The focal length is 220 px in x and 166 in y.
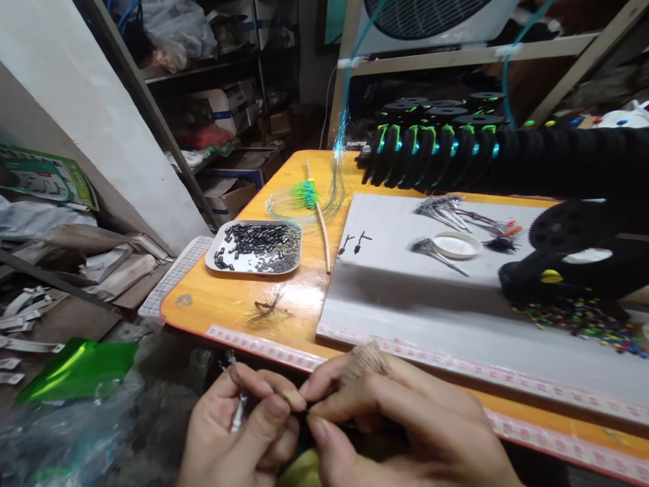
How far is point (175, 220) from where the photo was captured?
2.572 feet

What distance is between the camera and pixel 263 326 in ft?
0.805

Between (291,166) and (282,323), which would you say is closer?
(282,323)

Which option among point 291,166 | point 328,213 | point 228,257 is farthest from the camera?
point 291,166

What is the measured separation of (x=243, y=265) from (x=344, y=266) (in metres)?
0.138

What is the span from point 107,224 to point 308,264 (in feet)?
2.806

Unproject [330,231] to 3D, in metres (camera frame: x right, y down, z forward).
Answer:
(0.008, -0.025, 0.373)

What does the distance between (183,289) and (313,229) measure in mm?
237

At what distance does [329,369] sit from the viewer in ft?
0.509

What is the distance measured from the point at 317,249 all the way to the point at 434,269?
5.76 inches

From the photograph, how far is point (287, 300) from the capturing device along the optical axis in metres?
0.275

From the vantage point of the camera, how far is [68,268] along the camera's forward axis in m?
0.557

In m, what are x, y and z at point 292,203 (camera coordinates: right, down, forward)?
(-0.062, -0.103, 0.434)

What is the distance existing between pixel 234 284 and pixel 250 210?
20.0 centimetres

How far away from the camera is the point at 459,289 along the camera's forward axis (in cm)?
30.4

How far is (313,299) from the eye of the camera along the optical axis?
0.284 metres

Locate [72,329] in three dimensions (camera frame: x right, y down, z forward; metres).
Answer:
(-0.728, 0.344, 0.502)

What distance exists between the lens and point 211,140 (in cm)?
95.0

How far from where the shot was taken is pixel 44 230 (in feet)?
1.467

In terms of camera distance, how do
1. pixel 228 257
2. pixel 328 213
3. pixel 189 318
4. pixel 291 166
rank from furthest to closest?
pixel 291 166
pixel 328 213
pixel 228 257
pixel 189 318

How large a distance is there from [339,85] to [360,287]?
2.013ft

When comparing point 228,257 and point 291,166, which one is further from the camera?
point 291,166
